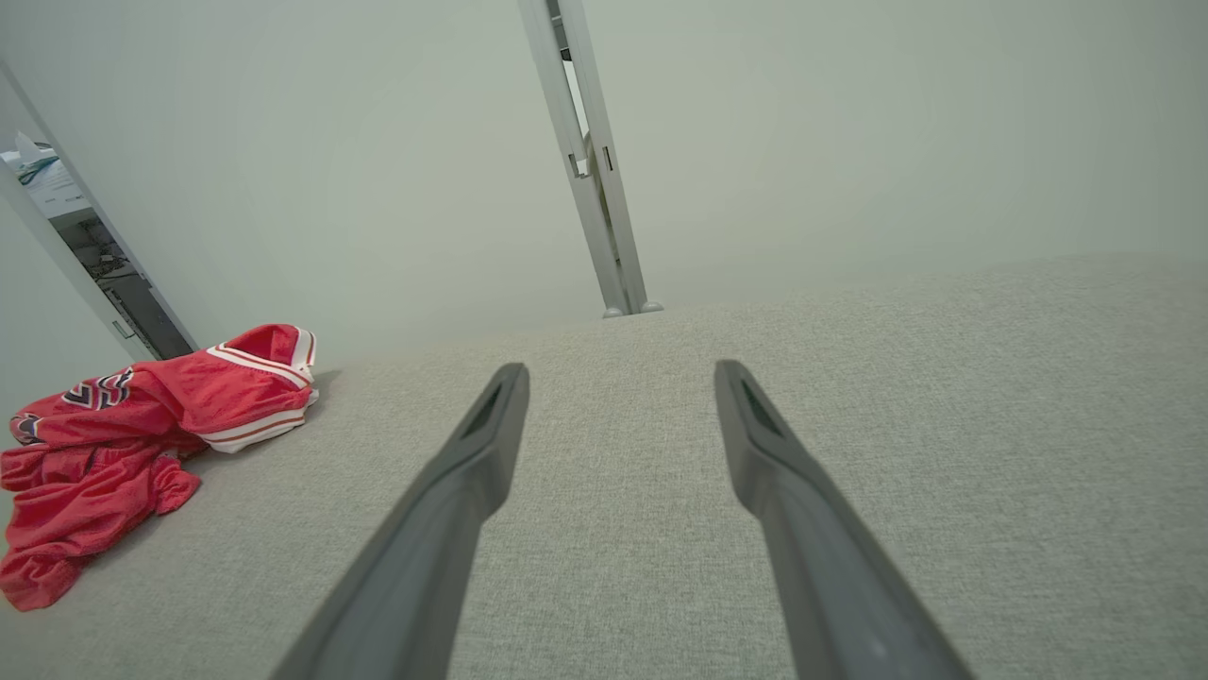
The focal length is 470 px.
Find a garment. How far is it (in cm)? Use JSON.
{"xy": [122, 433], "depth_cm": 38.5}
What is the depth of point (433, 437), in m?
0.365
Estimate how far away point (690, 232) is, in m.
0.737
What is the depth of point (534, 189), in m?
0.744
